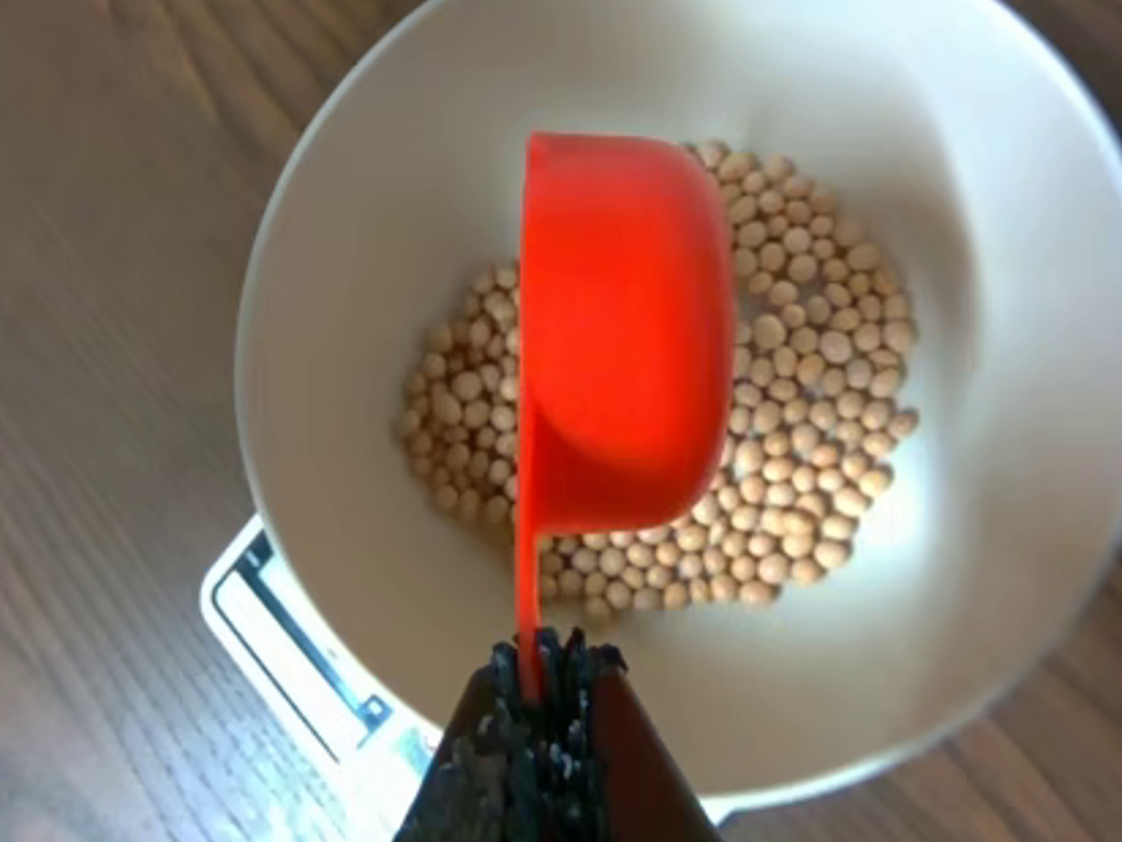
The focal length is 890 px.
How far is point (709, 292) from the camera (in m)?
0.117
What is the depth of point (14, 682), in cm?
30.7
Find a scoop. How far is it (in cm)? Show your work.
Location: (624, 243)
Edge pixels: (520, 416), (722, 420)
Span in the image = sqrt((722 - 520)^2 + (420 - 416)^2) = 202 px
Real span: about 2.7 cm
Distance from the camera = focal length * real span / span in the image = 890 * 2.7 / 202 = 11.9 cm
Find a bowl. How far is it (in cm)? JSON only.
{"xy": [799, 44], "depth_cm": 18.2}
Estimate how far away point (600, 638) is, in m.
0.215
